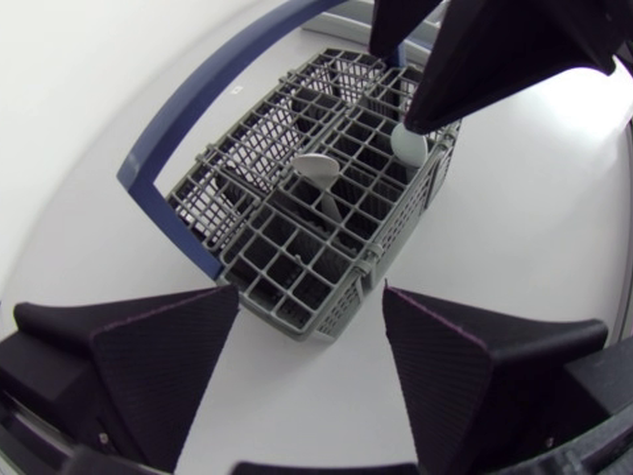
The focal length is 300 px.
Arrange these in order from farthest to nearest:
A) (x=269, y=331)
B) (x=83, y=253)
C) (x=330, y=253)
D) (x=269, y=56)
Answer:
(x=269, y=56), (x=83, y=253), (x=269, y=331), (x=330, y=253)

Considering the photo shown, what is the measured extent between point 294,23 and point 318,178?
0.308 ft

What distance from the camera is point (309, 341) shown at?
264mm

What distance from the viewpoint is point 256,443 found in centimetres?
23.1

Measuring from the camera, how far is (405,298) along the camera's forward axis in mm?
84

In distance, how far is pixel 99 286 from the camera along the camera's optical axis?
0.333 m

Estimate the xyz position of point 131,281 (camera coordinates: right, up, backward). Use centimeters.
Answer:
(-23.5, -6.0, -32.6)

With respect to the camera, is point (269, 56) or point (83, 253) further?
point (269, 56)

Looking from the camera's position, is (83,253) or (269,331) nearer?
(269,331)

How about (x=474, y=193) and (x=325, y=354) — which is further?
(x=474, y=193)

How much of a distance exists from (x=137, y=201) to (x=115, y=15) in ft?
1.939

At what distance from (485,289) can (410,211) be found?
118 millimetres

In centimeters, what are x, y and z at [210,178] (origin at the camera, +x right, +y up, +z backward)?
(-7.8, 4.2, -20.6)

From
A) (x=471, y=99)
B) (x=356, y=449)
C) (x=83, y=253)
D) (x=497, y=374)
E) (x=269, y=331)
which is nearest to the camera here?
(x=497, y=374)

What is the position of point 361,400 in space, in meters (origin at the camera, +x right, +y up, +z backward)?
(0.039, -0.144, -0.234)

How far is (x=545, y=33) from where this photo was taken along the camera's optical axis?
2.13 inches

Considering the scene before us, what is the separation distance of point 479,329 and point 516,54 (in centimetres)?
8.1

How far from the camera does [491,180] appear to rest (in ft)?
0.951

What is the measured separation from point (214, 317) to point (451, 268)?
236 mm

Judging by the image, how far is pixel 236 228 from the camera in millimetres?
180

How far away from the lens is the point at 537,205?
266 millimetres

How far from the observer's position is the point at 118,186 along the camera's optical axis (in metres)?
0.402

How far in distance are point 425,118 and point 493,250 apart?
22.2cm
